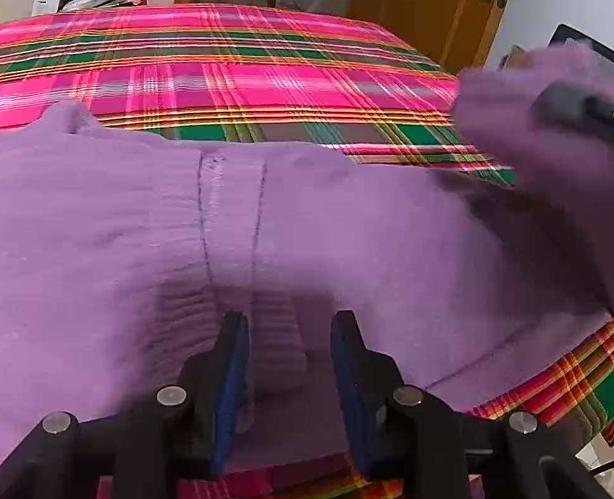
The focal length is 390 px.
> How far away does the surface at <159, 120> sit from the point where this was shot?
28.0 cm
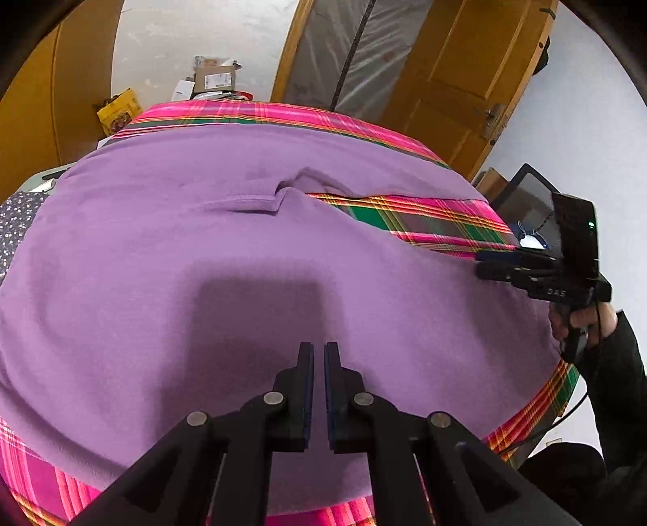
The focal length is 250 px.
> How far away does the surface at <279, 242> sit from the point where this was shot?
18.4 cm
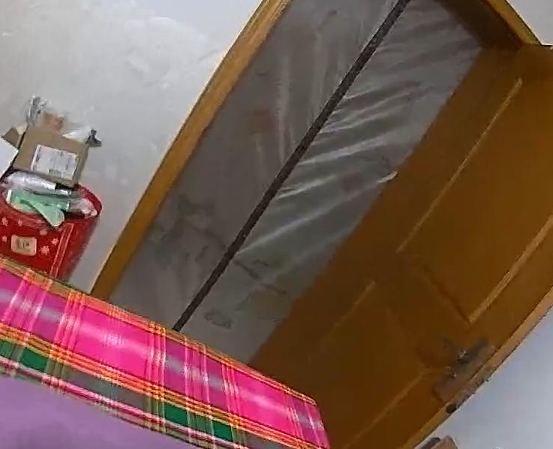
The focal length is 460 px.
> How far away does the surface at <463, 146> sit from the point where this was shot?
156.8 cm
